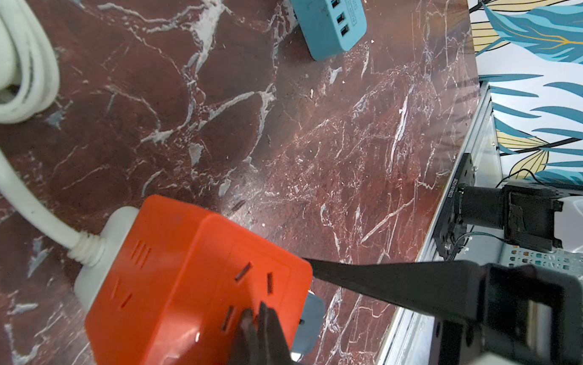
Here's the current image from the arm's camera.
Distance, pixel (138, 234) to pixel (468, 124)?
A: 66.2 cm B: 129.0 cm C: 34.0 cm D: 17.4 cm
A: 66.2 cm
Pixel (344, 255) and pixel (3, 237): which of them is farther from the lens?
A: pixel (3, 237) B: pixel (344, 255)
B: pixel (344, 255)
Using depth, how far is pixel (576, 258) from pixel (3, 237)?
A: 100.1 cm B: 144.4 cm
A: 100.1 cm
Tell me the distance between the camera and pixel (468, 124).
A: 30.7 cm B: 61.1 cm C: 15.5 cm
B: 61.1 cm
Depth to pixel (308, 195), please.
A: 12.4 cm B: 38.3 cm C: 18.1 cm D: 26.3 cm
D: 26.3 cm
Estimate the distance from the camera to pixel (133, 266).
A: 47.0 cm B: 10.0 cm C: 21.7 cm D: 4.6 cm
B: 10.0 cm
From the camera's viewpoint, is pixel (138, 234) closer in than pixel (576, 258)?
A: No B: Yes
B: Yes
